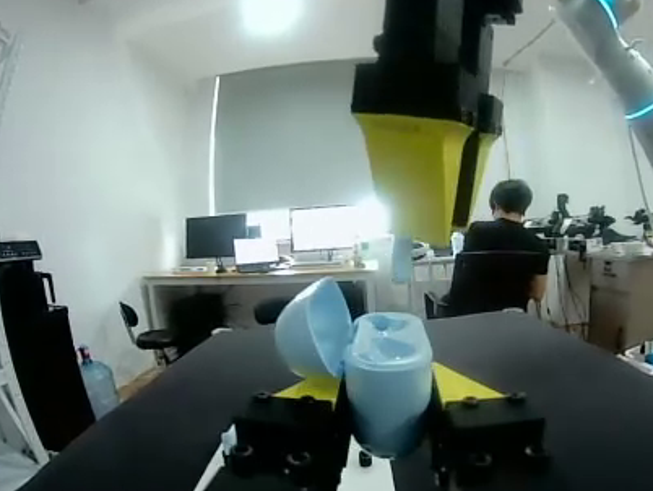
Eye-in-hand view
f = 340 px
> camera to point (639, 368) distance pls
0.27 metres
> Find which of point (189, 75) and point (517, 408) lies farther from the camera.
Point (189, 75)
> What's the distance from my viewpoint to point (281, 246)?
2.56 metres
> how far is point (557, 143) from point (587, 195) in real life
0.52 metres
> Need to know the nearer one: point (517, 257) or point (557, 143).
Point (517, 257)
